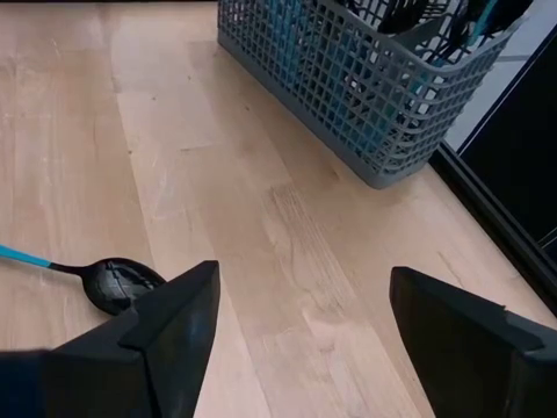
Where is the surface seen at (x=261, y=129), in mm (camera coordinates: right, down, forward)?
(-18, -84, 397)

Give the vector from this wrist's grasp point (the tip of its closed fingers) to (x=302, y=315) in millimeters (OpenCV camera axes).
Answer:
(9, 58, 166)

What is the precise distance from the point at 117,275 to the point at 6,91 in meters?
0.258

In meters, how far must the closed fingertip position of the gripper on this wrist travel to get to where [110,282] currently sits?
0.185

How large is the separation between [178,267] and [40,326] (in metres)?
0.095

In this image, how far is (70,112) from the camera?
36.4cm

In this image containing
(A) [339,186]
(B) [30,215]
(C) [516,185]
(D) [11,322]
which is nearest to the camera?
(D) [11,322]

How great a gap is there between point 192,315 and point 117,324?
0.057 feet

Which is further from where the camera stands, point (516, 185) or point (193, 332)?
point (516, 185)

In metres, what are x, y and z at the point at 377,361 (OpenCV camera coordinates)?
(0.069, 0.107, 0.262)

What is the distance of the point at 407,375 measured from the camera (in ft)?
0.854

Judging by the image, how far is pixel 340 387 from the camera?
24.7cm

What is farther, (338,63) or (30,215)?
(338,63)

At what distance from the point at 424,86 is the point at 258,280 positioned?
0.192m

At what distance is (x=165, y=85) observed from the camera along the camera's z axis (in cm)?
41.5

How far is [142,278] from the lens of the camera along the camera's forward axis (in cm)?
25.6

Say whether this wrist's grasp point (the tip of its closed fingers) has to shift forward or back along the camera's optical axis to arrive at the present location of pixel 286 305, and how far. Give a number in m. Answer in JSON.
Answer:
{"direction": "forward", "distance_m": 0.168}

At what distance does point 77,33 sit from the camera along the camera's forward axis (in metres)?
0.450

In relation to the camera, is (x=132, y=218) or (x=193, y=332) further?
(x=132, y=218)

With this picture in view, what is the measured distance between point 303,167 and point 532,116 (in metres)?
1.306

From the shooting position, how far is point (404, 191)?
376mm

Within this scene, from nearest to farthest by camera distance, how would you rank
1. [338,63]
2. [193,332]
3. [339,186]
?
[193,332], [338,63], [339,186]

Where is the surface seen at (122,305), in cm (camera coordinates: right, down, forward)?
(-10.2, 6.3, 24.3)

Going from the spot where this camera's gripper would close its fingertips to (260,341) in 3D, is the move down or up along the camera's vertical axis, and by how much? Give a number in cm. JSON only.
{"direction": "down", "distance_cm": 7.2}

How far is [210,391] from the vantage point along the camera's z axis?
23.2cm

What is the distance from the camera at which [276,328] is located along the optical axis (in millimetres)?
265

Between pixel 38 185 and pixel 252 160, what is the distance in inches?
7.27
